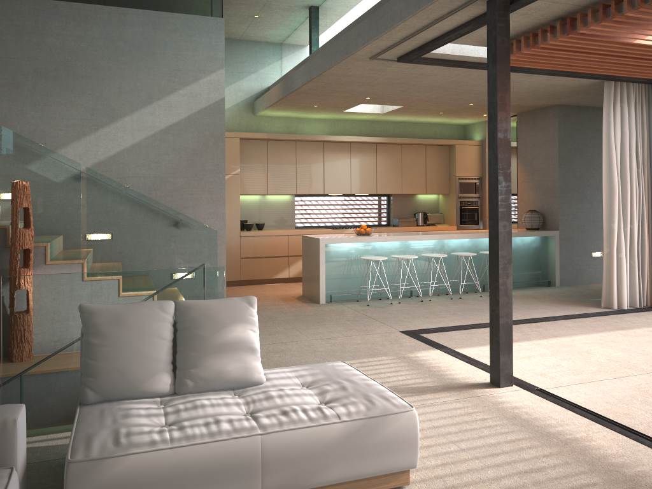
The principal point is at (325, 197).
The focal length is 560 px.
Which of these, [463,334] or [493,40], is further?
[463,334]

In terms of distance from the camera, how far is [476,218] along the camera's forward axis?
36.1ft

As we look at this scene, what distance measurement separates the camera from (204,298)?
12.3ft

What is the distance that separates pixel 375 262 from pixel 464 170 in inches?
144

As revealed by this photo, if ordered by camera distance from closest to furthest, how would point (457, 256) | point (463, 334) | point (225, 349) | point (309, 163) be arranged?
point (225, 349)
point (463, 334)
point (457, 256)
point (309, 163)

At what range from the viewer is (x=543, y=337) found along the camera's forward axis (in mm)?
5853

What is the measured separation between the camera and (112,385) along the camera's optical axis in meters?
2.86

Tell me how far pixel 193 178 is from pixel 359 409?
16.2 feet

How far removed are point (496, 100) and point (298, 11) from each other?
5.09 meters

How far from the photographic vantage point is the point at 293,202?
34.0 ft

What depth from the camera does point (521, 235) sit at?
29.1ft

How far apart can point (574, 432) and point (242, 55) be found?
8.29 metres

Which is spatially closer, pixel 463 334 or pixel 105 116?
pixel 463 334

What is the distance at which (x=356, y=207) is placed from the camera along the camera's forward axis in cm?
1095

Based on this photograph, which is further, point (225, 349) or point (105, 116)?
point (105, 116)

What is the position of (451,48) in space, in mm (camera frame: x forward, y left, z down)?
(5940, -1327, -1568)

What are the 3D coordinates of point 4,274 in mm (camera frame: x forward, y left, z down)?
(5151, 2947, 709)

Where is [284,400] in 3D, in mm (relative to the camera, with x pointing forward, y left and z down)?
(2854, 212, 1029)

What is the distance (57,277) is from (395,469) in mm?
2275

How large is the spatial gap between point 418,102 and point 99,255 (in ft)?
17.6

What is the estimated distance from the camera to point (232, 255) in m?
9.34

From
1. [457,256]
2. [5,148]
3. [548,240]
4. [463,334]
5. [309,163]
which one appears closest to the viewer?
[5,148]

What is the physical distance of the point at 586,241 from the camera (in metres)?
9.32
